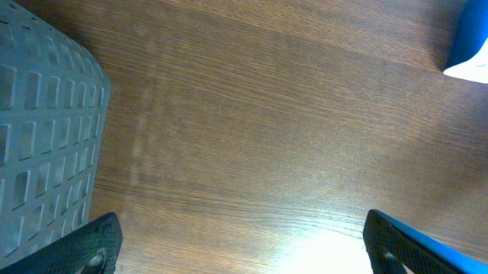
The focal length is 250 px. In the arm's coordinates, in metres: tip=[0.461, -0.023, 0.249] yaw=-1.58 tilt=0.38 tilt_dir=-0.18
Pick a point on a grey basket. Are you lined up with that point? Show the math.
Grey basket: at (38, 152)
Where the gripper would land: (231, 145)
Error right in the picture: about -0.156 m
Error up in the picture: about 0.011 m (as if seen from straight overhead; perspective puts the point's pixel below the landing spot)
Picture right, in the arm's axes = (cos(yaw), sin(yaw)) = (cos(-1.58), sin(-1.58)) = (-0.009, -1.000)
Picture up, in the arm's axes = (-sin(yaw), cos(yaw)) = (1.000, -0.009)
Move = error right * picture right + error up * picture up = -0.156 * (-0.009, -1.000) + 0.011 * (1.000, -0.009) = (0.012, 0.156) m
Target = tip + move = (0.461, -0.023) + (0.012, 0.156) = (0.473, 0.133) m
Length of the move = sqrt(0.012^2 + 0.156^2) = 0.156 m
Lined up (within 0.02 m)? 0.156 >= 0.02, so no
